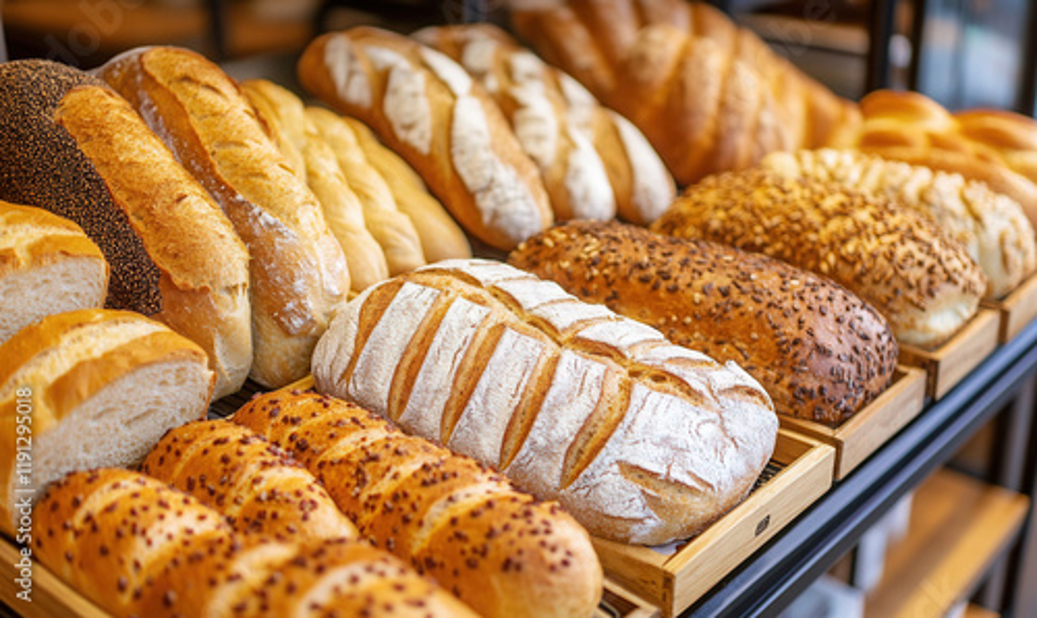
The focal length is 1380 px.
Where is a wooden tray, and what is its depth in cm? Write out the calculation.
Position in the image: (867, 422)
Edges: (824, 442), (923, 388)
Span in pixels = sqrt((923 - 824)^2 + (442 - 388)^2) = 113 px
True span ≈ 8.0 cm
Depth = focal length * true span / span in pixels = 1380 * 8.0 / 113 = 97.7 cm
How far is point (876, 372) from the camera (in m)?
0.976
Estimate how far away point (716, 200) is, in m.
1.176
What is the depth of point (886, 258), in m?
1.063
